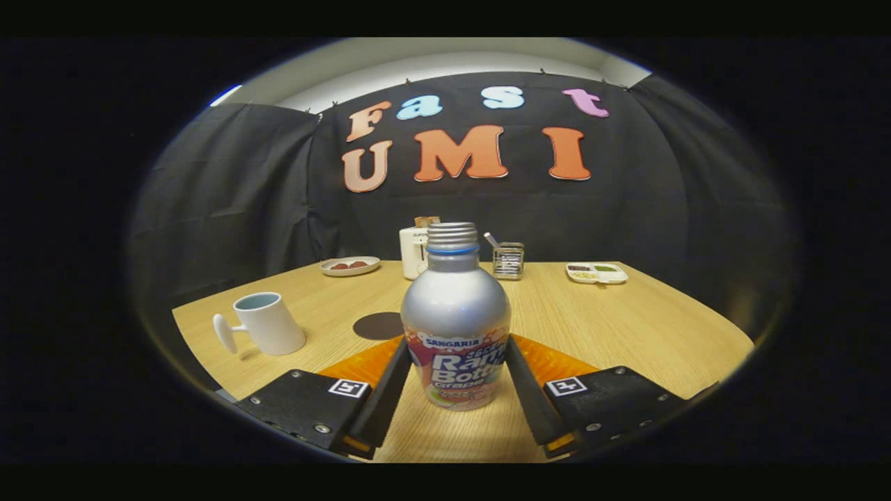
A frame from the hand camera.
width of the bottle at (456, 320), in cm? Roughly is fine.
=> 6 cm
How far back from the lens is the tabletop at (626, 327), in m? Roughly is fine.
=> 0.25 m
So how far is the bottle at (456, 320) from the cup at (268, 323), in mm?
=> 237 mm
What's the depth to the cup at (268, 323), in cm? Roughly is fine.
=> 19 cm
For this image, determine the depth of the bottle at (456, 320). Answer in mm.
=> 106 mm
